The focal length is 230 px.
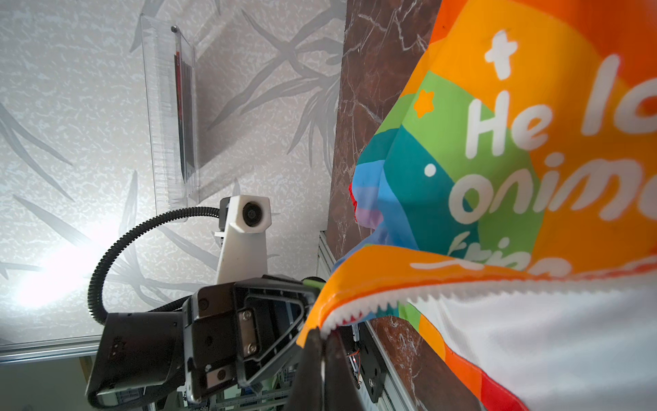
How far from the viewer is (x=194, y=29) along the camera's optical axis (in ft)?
1.637

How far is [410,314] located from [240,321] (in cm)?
19.9

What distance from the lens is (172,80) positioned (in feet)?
1.403

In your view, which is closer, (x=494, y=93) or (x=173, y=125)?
(x=494, y=93)

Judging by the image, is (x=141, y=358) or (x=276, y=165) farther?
(x=276, y=165)

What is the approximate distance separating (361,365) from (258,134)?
519mm

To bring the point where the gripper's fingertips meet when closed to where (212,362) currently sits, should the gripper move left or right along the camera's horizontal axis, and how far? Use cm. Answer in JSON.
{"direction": "left", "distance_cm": 7.4}

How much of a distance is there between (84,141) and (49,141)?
0.063 meters

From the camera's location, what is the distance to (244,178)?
2.017ft

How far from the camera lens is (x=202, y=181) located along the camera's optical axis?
59.3 cm

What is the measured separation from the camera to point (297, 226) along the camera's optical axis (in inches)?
27.10

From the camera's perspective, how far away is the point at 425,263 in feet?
0.322

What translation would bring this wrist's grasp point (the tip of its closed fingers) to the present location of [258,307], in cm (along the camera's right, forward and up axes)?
(-4.5, 7.7, -1.9)

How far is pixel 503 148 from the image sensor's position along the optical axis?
117mm

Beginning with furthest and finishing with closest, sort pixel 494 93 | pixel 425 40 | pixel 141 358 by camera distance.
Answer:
pixel 425 40
pixel 141 358
pixel 494 93

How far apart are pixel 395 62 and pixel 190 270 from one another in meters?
0.677

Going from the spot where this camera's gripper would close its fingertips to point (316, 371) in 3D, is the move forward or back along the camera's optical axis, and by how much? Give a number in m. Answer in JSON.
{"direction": "back", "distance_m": 0.025}

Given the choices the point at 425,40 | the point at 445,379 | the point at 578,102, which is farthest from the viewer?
the point at 425,40

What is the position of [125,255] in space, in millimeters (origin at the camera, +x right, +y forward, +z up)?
(-508, 602, -116)

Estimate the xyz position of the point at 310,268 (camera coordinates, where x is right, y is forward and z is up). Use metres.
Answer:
(-0.030, 0.742, -0.183)

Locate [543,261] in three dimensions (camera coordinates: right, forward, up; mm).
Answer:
(116, 120, -26)

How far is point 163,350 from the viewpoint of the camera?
7.55 inches

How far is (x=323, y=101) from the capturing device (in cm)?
59.9

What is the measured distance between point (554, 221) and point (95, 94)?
2.431ft

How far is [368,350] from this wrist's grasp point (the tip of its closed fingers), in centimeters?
32.3

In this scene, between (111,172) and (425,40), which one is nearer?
(425,40)

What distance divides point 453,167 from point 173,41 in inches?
19.73
